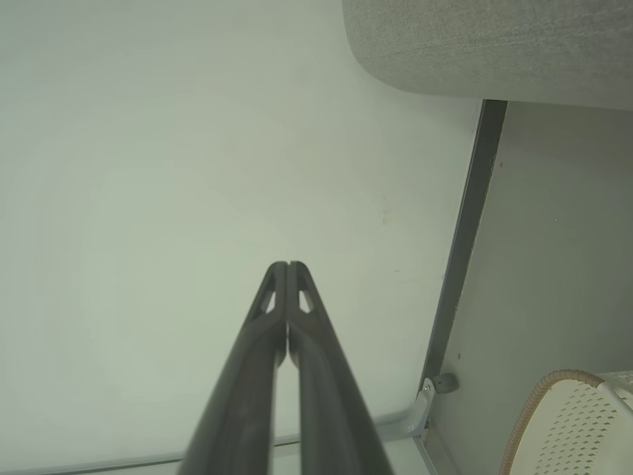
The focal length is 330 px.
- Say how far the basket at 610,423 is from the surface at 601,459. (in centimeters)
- 8.3 centimeters
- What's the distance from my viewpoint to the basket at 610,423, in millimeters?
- 420 millimeters
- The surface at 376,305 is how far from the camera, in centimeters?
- 74.2 centimeters
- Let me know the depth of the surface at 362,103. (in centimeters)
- 54.5 centimeters
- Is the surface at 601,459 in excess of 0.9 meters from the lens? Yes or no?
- no
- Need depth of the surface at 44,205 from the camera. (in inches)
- 19.5 inches
